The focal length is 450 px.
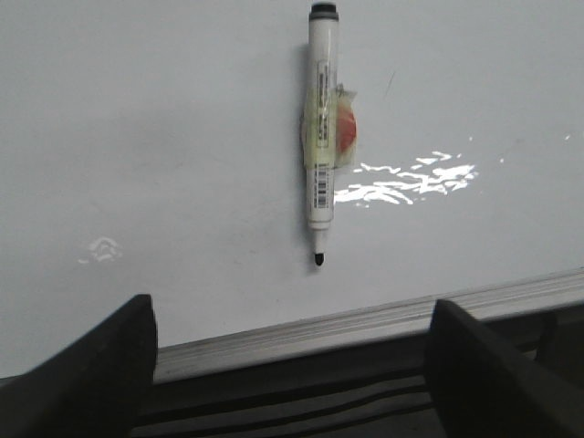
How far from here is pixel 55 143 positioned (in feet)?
0.843

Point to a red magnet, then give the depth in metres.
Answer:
(346, 132), 0.242 metres

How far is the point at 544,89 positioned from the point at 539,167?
0.043 m

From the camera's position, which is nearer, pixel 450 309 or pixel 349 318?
pixel 450 309

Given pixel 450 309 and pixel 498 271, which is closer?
pixel 450 309

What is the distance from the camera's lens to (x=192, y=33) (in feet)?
0.831

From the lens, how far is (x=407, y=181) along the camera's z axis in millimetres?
257

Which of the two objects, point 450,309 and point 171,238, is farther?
point 171,238

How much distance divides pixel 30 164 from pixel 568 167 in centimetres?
30.5

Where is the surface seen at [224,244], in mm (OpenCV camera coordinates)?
(-40, 25, 260)

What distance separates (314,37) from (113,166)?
0.435ft

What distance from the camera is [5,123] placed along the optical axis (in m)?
0.256

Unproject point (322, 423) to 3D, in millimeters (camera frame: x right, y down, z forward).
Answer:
(28, 209, 425)

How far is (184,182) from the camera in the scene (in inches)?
10.16

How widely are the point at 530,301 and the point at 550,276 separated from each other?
0.019m

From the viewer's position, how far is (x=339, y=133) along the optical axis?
0.787 ft

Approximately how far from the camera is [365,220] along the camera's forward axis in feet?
0.850

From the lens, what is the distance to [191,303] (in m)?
0.262

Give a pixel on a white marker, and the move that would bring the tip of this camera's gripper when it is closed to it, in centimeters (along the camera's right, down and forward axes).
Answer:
(319, 137), offset (1.4, -6.6, 11.6)
